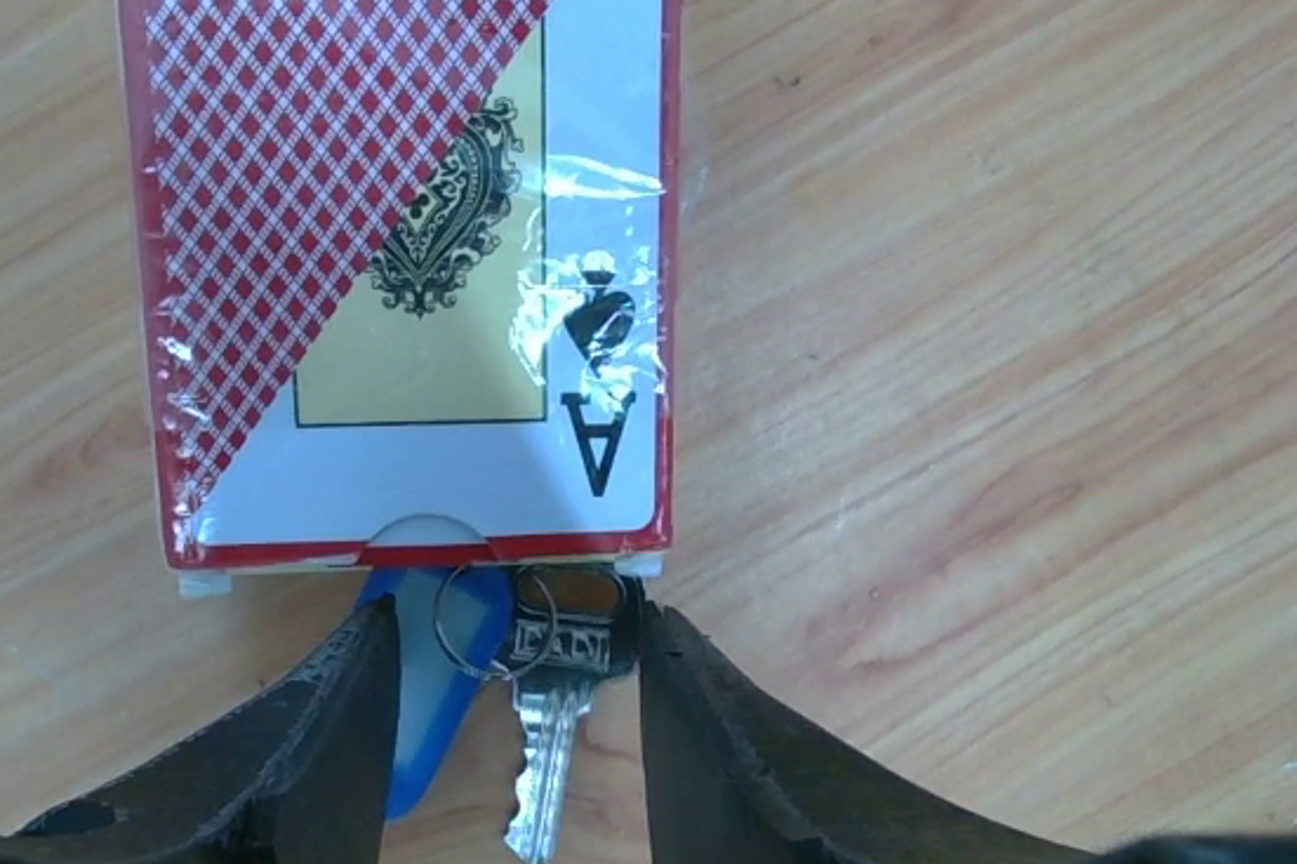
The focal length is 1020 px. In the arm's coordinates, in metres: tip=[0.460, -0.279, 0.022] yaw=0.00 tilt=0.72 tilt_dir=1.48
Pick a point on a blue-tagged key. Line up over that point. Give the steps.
Blue-tagged key: at (471, 592)
Where the gripper would land: (517, 619)
Offset right in the picture: about -0.007 m
Offset up in the picture: about 0.004 m
Picture right, in the arm's axes = (cos(yaw), sin(yaw)) = (cos(0.00), sin(0.00)) = (1.000, 0.000)
Picture up, in the arm's axes = (-sin(yaw), cos(yaw)) = (0.000, 1.000)
Move = offset right * picture right + offset up * picture up = -0.007 * (1.000, 0.000) + 0.004 * (0.000, 1.000) = (-0.007, 0.004) m
Goal = tip + move = (0.460, -0.279) + (-0.007, 0.004) = (0.453, -0.275) m
Distance to move = sqrt((-0.007)^2 + 0.004^2) = 0.008 m
Lined up already (within 0.02 m)? 0.008 < 0.02, so yes
